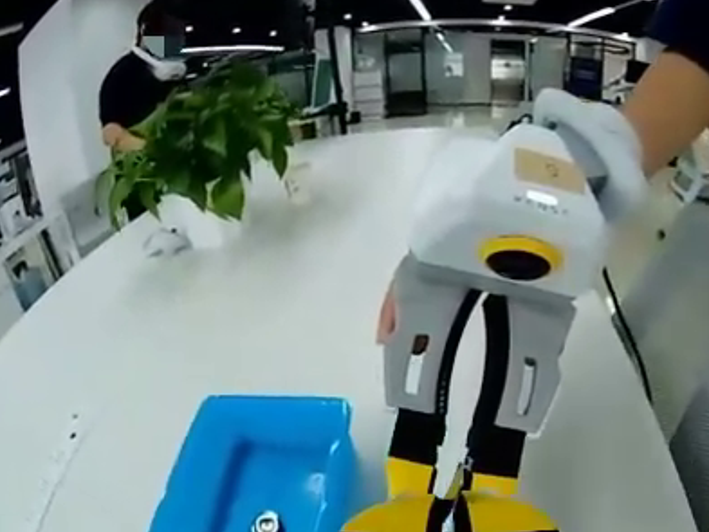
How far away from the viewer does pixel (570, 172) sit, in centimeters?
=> 11.3 centimeters or so.
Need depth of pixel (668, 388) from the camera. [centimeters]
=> I'd estimate 25.4 centimeters.
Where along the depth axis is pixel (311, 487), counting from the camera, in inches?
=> Looks like 9.4 inches.
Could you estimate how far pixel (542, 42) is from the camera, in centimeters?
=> 488.3 centimeters.
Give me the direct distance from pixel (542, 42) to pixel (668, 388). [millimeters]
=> About 6522 millimeters, straight-line.
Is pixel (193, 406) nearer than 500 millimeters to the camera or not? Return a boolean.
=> true
